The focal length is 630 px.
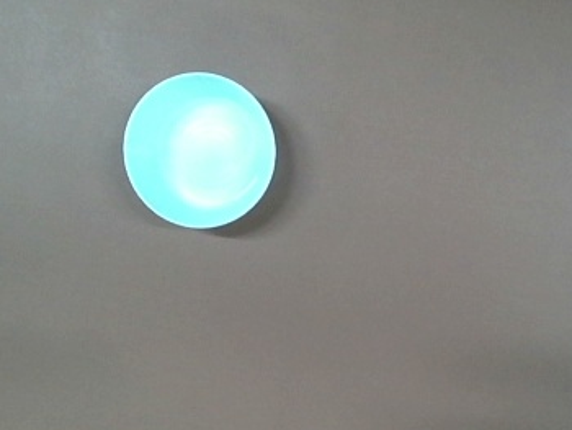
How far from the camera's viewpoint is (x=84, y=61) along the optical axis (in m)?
0.557

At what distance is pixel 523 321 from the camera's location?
20.57 inches

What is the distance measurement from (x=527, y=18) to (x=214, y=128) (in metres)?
0.271

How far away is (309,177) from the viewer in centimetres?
53.9

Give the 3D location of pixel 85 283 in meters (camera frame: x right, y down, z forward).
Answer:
(-0.175, 0.061, 0.565)

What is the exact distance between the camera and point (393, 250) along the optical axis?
0.533 m

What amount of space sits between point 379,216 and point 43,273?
29.9 centimetres

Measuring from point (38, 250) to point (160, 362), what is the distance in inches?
5.70

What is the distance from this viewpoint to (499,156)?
520 millimetres

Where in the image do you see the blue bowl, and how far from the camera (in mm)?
[198, 147], 544 mm

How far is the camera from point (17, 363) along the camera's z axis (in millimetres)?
575

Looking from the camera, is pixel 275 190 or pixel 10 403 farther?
pixel 10 403

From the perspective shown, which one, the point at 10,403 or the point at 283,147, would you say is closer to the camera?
the point at 283,147

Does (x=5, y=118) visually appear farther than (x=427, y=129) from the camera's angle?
Yes

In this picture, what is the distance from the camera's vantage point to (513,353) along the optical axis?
0.524m

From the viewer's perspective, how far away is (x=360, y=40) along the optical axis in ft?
1.738

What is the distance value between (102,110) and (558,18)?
0.386 m

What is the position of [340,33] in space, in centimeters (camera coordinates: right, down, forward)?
(4.6, -14.9, 53.2)
